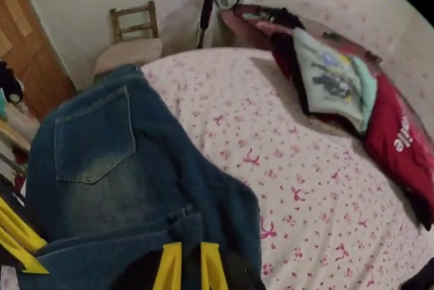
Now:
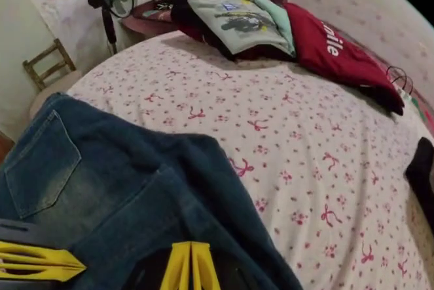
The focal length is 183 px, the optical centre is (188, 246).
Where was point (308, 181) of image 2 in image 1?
[314, 264]
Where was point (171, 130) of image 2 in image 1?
[223, 166]
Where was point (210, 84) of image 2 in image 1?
[276, 132]
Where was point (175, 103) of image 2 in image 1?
[238, 137]
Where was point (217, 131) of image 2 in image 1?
[262, 186]
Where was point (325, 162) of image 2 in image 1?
[336, 252]
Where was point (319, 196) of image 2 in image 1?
[316, 280]
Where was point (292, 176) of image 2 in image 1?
[303, 255]
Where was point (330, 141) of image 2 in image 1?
[351, 234]
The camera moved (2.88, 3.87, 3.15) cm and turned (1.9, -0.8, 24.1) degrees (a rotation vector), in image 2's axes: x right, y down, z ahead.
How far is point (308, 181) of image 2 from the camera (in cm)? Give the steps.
In image 1: (314, 264)
Lens distortion: too large to triangulate
Estimated depth ≈ 19.7 cm
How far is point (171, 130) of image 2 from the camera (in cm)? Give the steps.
In image 1: (223, 166)
Lens distortion: too large to triangulate
Estimated depth ≈ 23.1 cm
